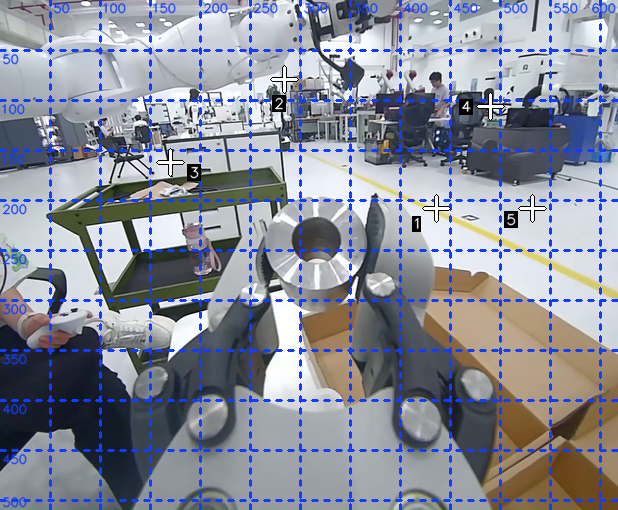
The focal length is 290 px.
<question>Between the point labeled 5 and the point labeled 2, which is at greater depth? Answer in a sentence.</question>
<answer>I'd go with the point labeled 2.</answer>
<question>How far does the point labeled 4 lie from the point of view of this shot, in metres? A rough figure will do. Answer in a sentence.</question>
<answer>It's about 3.4 metres away.</answer>
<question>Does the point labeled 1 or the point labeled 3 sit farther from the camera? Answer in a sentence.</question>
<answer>It's the point labeled 1.</answer>
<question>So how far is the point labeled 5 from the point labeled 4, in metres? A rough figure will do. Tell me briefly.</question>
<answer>Just about 2.1 metres.</answer>
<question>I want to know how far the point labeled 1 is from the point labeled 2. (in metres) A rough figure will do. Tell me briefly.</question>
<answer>Best guess: 5.0 metres.</answer>
